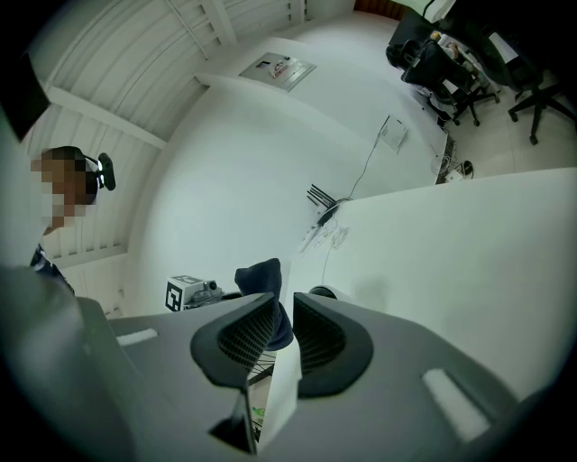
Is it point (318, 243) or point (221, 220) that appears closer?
point (318, 243)

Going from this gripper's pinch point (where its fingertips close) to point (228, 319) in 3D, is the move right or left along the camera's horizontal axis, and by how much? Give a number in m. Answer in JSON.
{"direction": "left", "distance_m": 0.023}

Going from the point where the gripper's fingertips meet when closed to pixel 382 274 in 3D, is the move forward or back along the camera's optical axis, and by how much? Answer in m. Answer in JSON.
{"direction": "forward", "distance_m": 0.115}

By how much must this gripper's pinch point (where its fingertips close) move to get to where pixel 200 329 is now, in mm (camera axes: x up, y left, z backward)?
(5, 33, 58)

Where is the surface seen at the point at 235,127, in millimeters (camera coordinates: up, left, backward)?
(935, 472, -1083)

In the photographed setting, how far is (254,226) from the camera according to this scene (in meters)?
1.145

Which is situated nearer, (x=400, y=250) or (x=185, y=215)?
(x=400, y=250)

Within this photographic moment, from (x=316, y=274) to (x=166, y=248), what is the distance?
1.655 m

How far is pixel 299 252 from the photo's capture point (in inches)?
39.86

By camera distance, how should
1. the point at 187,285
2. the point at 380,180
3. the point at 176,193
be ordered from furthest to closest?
the point at 176,193, the point at 380,180, the point at 187,285

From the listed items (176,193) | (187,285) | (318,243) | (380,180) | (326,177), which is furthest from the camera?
(176,193)

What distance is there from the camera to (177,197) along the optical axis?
3.903 ft

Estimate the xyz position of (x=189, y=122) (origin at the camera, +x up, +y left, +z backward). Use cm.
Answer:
(117.1, 107.5, -111.5)

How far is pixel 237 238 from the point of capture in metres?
1.166

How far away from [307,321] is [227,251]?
4.068ft

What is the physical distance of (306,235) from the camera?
3.611ft

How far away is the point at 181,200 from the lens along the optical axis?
1187mm

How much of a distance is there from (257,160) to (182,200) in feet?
2.849

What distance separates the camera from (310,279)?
53.3 centimetres

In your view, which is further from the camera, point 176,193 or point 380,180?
point 176,193

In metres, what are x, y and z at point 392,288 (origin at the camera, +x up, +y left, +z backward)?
(-0.102, -0.177, -0.181)

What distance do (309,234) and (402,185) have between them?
2.716ft

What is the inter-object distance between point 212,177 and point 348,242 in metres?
1.246

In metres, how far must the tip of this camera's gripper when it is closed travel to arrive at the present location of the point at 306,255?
0.722

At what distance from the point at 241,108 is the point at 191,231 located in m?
1.315

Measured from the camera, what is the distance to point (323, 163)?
1048 millimetres

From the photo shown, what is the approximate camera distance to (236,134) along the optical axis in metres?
1.088
